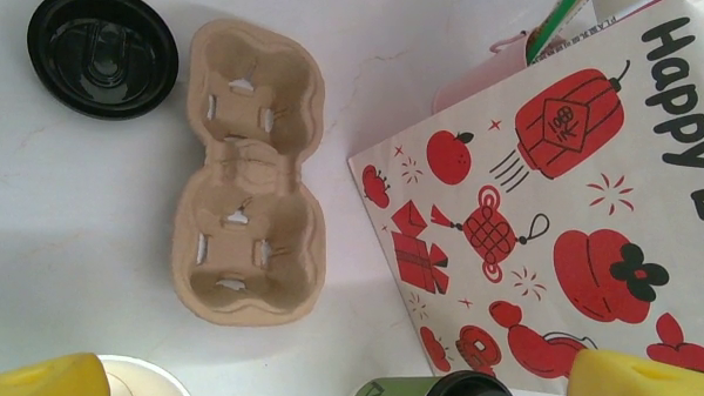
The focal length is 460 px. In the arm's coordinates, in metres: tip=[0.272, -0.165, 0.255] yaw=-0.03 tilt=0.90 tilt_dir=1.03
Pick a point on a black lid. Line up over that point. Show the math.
Black lid: pixel (102, 52)
Where the gripper would land: (139, 357)
Gap right in the picture ≈ -0.048 m
Gap up in the picture ≈ 0.200 m
Picture right, in the arm's axes = (cos(yaw), sin(yaw)) = (cos(-0.03), sin(-0.03)) = (1.000, -0.030)
Picture up, in the arm's axes = (-sin(yaw), cos(yaw)) = (0.030, 1.000)
Move = gap right × picture right + gap up × picture up = -0.048 × (1.000, -0.030) + 0.200 × (0.030, 1.000) = (-0.042, 0.201) m
Goal = tip + move = (0.272, -0.165) + (-0.042, 0.201) = (0.230, 0.036) m
Distance to move = √((-0.042)² + 0.201²) = 0.205 m
Lined up before moving (within 0.02 m)? 0.205 ≥ 0.02, so no
